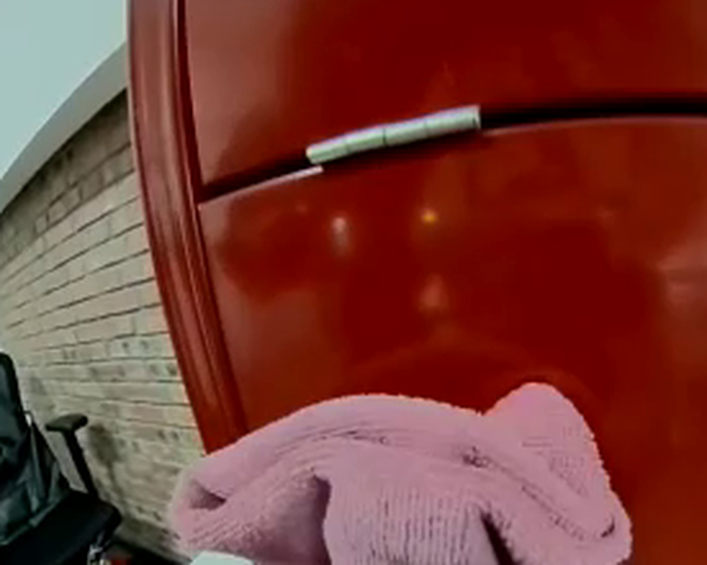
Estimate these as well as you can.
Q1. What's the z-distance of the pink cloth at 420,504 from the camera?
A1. 61 mm

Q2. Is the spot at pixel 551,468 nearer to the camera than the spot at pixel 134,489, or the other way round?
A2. the spot at pixel 551,468

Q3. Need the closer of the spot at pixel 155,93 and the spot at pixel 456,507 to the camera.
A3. the spot at pixel 456,507

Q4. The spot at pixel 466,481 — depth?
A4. 63 mm

